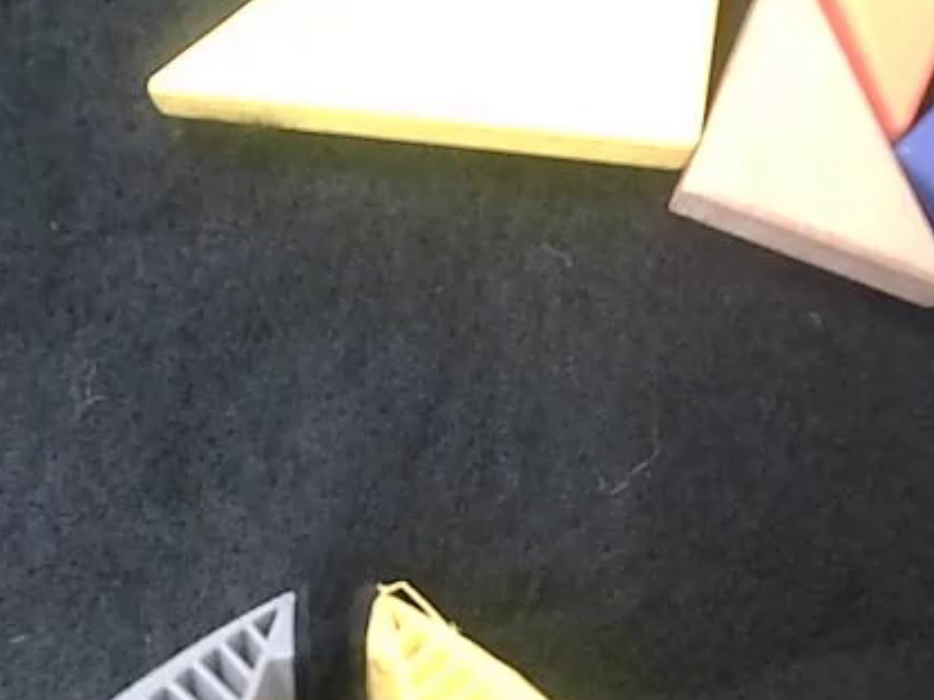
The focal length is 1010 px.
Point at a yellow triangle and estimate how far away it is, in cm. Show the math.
Pixel: (472, 45)
Edges: (175, 57), (711, 57)
Size in pixels = 711 - 175 = 536 px
Actual size ≈ 6.5 cm
Depth = focal length * actual size / size in pixels = 1010 * 6.5 / 536 = 12.2 cm
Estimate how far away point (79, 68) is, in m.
0.135
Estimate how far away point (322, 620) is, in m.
0.129
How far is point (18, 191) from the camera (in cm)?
13.5
